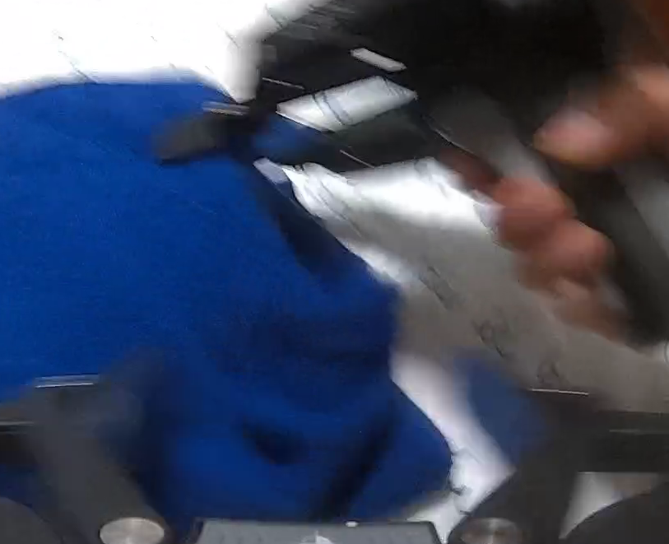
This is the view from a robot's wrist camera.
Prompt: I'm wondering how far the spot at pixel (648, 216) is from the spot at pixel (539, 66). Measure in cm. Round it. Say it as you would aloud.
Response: Six centimetres.

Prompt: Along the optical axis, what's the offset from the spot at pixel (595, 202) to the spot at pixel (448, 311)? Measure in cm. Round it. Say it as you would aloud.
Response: Six centimetres.

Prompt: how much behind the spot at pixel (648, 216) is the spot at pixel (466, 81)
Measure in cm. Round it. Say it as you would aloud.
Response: Four centimetres.

